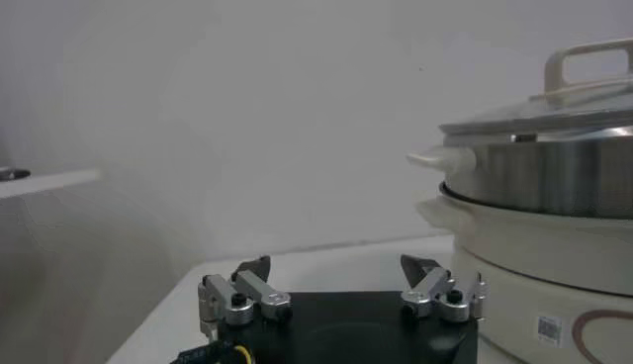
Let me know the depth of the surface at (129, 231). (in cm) 63.5 cm
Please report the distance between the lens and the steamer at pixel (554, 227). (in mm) 242 mm
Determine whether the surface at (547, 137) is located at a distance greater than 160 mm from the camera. Yes
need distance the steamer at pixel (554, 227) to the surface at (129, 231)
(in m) 0.680 m
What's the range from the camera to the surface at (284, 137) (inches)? 24.0 in
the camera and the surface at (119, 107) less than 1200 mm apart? Yes
